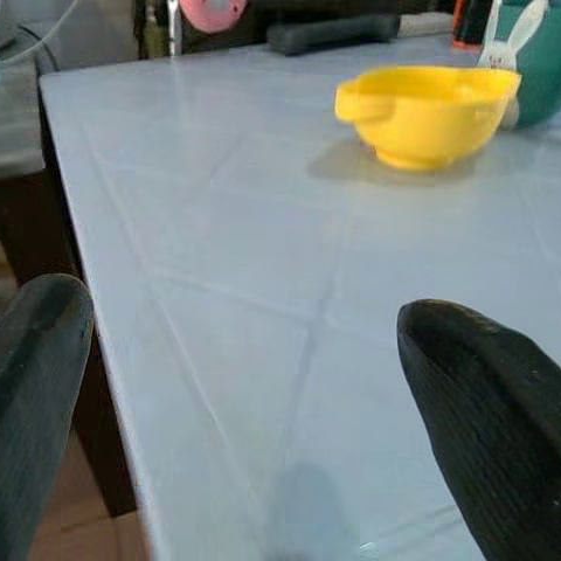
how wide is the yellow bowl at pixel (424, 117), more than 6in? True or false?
False.

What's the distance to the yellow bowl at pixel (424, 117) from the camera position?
About 12.0in from the camera.

